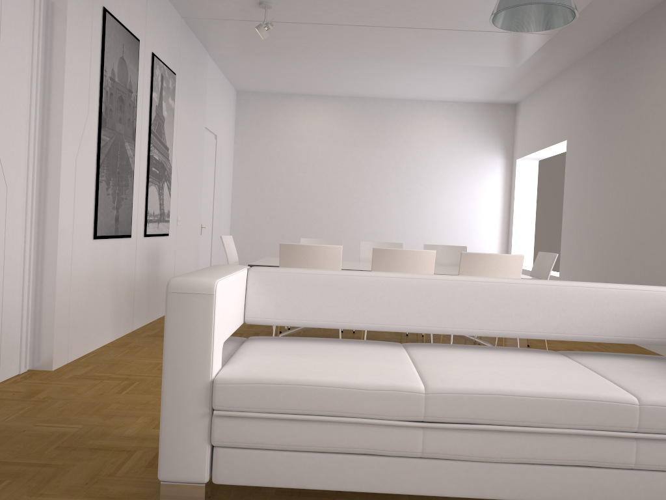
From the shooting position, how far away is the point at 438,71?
8.73 metres

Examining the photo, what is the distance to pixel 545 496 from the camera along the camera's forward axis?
6.69 feet

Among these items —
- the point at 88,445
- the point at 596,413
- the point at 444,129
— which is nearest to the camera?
the point at 596,413

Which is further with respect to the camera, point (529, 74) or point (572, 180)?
point (529, 74)

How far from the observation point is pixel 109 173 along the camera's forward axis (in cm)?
464

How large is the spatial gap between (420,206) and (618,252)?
460cm

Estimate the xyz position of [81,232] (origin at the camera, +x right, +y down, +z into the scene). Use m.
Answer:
(-1.84, -0.04, 4.23)

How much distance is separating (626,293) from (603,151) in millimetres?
4887

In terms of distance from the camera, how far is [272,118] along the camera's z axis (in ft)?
35.2

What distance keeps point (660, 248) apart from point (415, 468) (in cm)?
466

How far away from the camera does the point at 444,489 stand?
204 cm

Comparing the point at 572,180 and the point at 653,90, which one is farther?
the point at 572,180

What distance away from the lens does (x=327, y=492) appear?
7.57ft

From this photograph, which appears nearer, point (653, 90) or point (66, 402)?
point (66, 402)

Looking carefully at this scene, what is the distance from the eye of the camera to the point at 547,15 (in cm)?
329

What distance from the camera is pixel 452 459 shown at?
2.05 metres

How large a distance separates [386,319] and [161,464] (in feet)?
3.69

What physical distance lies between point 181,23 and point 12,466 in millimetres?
5267

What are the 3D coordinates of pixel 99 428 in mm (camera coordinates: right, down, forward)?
(-1167, 951, 2887)

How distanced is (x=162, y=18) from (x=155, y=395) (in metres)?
3.98

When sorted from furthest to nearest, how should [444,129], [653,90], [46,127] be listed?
[444,129], [653,90], [46,127]

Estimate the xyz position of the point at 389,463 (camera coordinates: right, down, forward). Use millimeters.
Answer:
(200, 800, 2045)

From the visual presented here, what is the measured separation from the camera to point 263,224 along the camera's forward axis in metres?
10.8
